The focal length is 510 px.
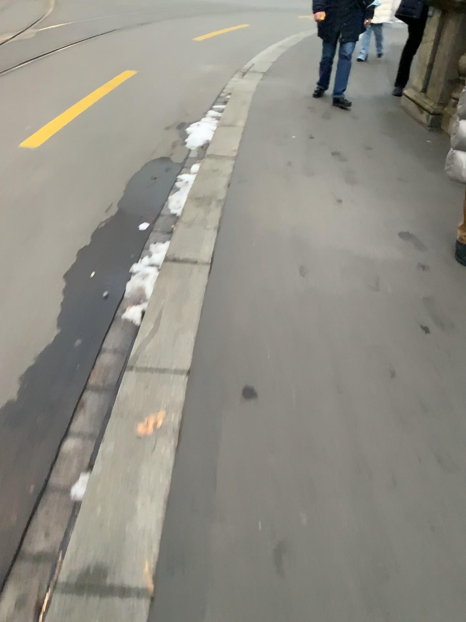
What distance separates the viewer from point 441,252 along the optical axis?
2.75 metres

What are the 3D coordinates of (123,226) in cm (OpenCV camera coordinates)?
(-65, -47, 307)

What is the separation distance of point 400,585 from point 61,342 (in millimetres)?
1528

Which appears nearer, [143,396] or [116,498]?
[116,498]

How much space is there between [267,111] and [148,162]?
157cm

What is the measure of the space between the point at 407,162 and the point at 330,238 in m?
1.53

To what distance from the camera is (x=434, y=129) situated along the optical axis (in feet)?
15.2

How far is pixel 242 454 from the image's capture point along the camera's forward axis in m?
1.61

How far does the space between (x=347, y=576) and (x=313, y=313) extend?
115 cm

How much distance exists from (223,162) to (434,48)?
2.31 m

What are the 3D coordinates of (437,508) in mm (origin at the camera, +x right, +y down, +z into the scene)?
(594, 590, 1486)

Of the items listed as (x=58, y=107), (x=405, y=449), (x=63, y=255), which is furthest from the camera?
(x=58, y=107)

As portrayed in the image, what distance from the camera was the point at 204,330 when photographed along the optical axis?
2121mm

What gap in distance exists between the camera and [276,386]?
187 cm

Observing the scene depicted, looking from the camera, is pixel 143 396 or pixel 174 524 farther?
pixel 143 396

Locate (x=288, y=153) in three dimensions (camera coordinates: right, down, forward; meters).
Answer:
(0.44, -1.18, 3.99)

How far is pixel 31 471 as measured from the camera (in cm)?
163

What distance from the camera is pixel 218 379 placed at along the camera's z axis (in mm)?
1885

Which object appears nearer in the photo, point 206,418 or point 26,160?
point 206,418

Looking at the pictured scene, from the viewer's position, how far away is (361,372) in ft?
6.42

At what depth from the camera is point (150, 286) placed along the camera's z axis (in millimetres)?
2459

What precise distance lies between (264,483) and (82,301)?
130 centimetres

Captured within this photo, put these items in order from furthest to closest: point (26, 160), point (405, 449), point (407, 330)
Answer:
1. point (26, 160)
2. point (407, 330)
3. point (405, 449)
